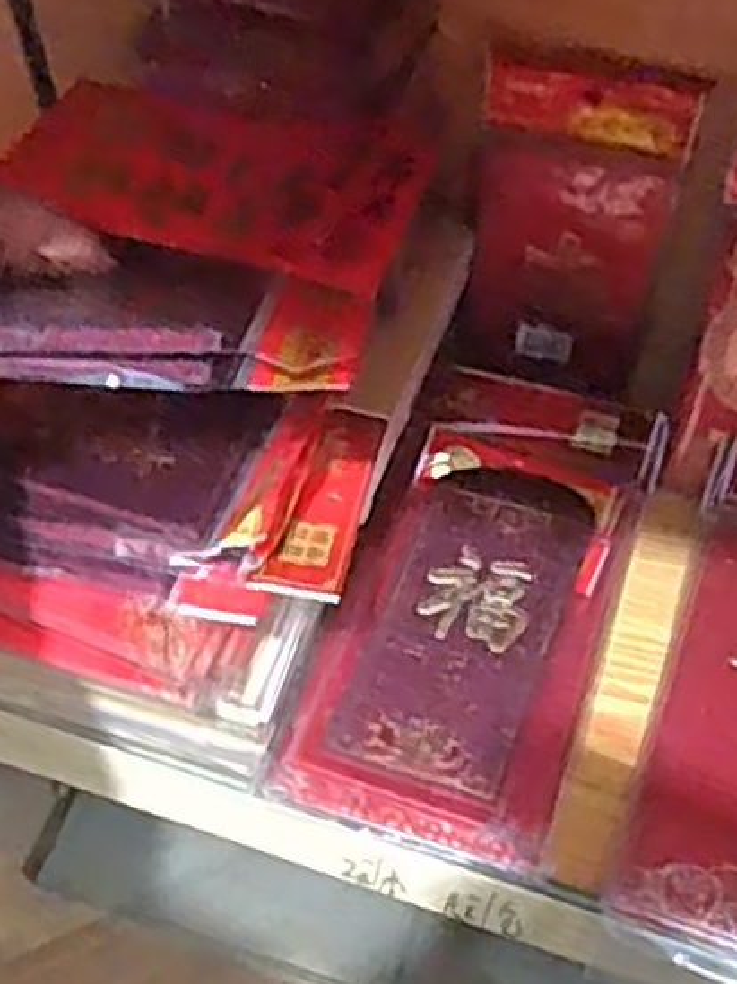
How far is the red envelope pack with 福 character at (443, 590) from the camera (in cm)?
61.6
